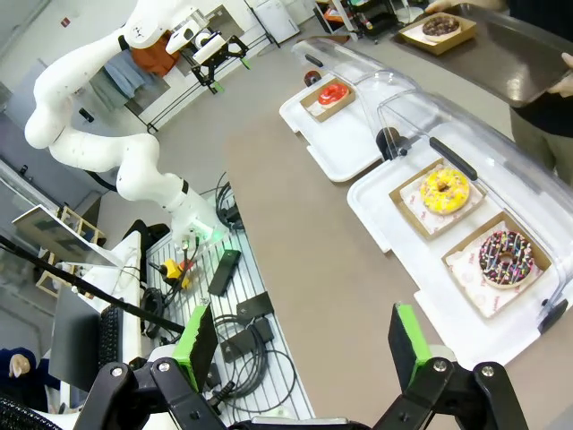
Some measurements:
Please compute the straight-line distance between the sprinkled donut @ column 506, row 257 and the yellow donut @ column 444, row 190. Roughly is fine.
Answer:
about 180 millimeters
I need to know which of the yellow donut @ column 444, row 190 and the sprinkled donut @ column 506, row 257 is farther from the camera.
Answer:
the yellow donut
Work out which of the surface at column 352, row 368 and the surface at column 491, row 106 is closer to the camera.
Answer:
the surface at column 352, row 368
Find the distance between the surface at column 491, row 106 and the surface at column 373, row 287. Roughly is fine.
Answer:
about 1727 millimeters
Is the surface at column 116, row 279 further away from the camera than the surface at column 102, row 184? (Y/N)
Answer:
N
